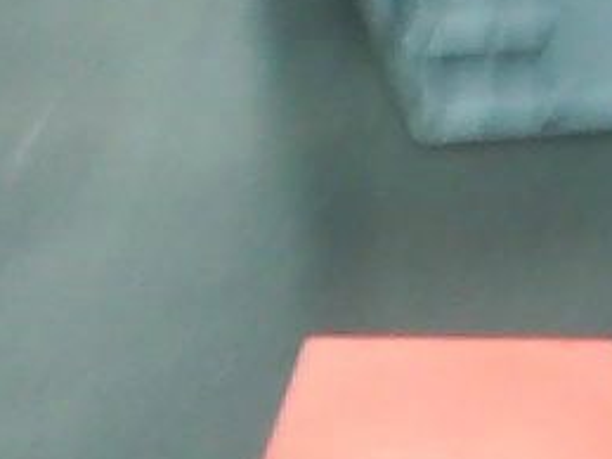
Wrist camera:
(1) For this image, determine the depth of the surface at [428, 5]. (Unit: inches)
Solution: 29.8in
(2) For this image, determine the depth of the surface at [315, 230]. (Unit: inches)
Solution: 27.3in
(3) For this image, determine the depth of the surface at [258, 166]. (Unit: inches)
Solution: 30.4in
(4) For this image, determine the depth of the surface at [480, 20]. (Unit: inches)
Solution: 29.8in
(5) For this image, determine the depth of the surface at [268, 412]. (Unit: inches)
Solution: 21.3in
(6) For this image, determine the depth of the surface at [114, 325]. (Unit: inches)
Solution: 24.3in
